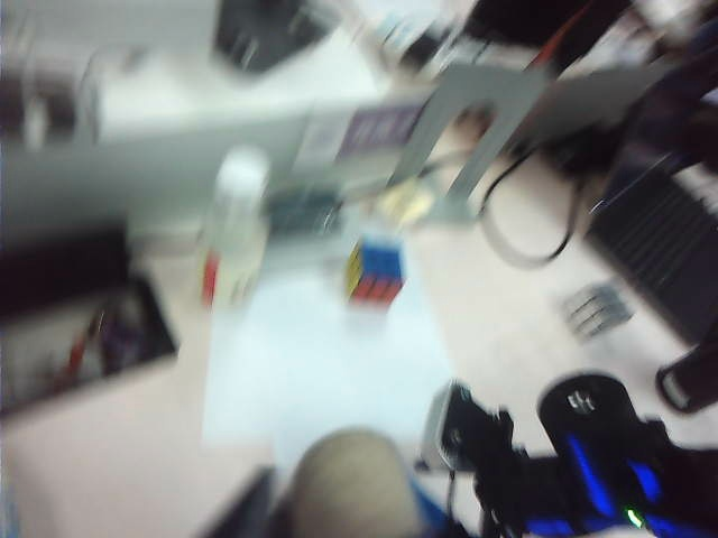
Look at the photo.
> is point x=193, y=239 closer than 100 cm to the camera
Yes.
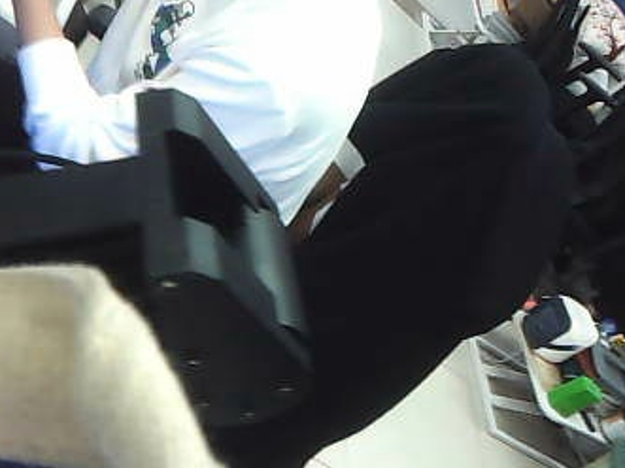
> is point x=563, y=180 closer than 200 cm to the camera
Yes.
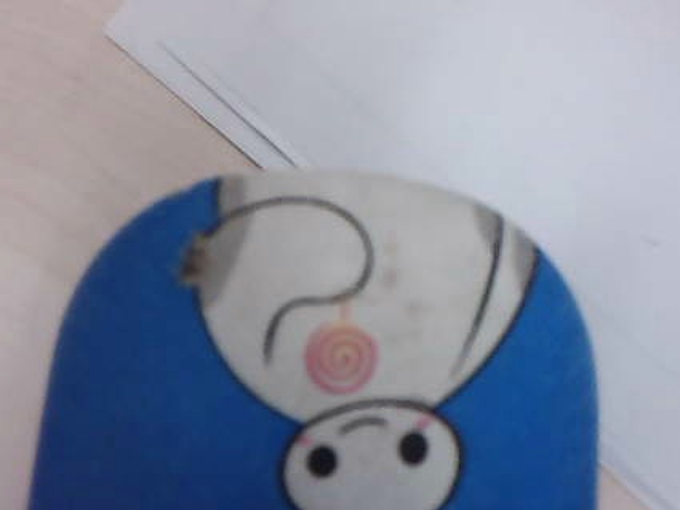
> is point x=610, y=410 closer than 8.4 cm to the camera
No.
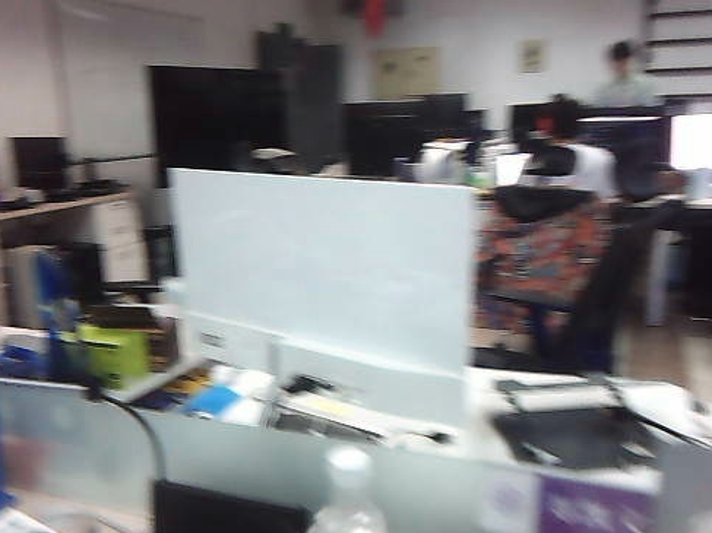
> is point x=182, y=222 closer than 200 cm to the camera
Yes.
